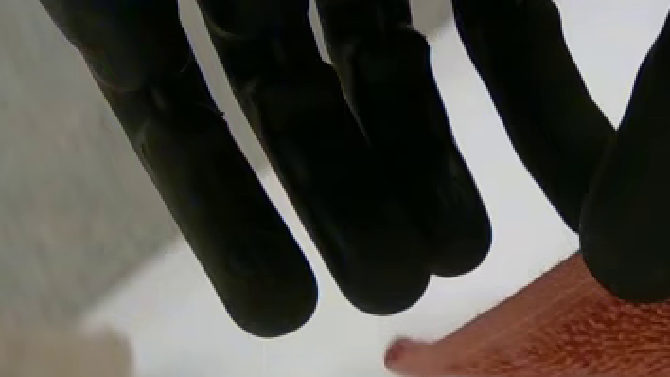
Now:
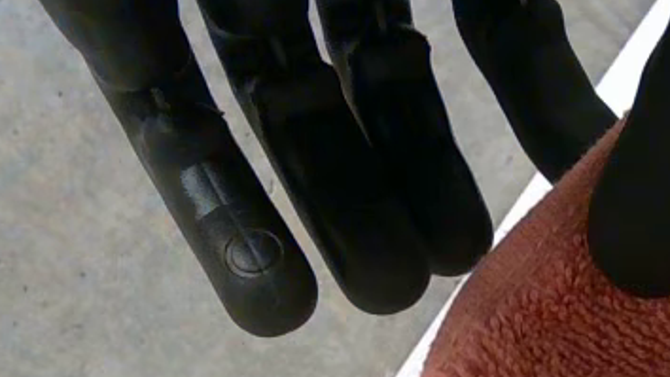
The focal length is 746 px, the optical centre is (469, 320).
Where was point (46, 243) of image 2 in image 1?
out of view
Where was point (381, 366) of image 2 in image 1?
[77, 299]
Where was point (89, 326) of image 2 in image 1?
out of view
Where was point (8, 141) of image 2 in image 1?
out of view
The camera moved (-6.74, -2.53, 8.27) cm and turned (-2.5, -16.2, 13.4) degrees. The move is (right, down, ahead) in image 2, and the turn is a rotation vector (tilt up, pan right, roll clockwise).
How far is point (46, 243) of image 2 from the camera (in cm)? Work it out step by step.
Match in image 1: out of view, so can't triangulate
Depth ~ 48.3 cm
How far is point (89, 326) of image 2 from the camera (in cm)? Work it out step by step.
Match in image 1: out of view, so can't triangulate
Depth ~ 50.0 cm
